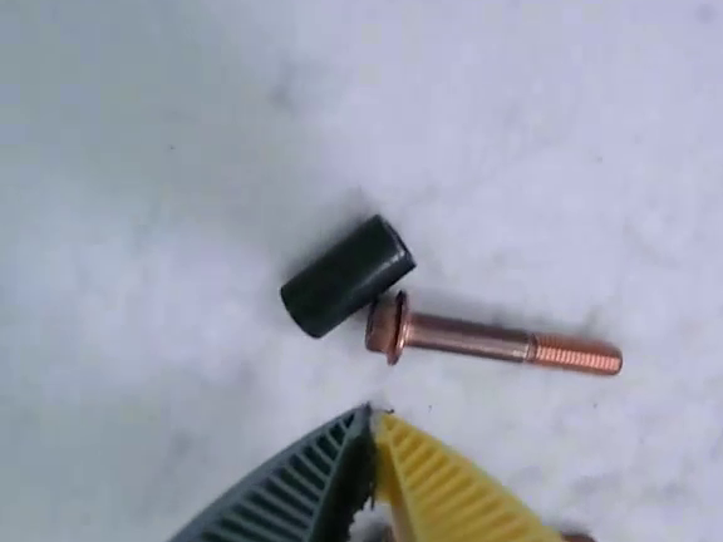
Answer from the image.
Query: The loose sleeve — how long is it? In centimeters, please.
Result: About 3.3 centimetres
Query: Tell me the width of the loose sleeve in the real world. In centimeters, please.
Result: About 1.7 centimetres
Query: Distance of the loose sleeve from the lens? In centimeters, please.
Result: About 13.3 centimetres
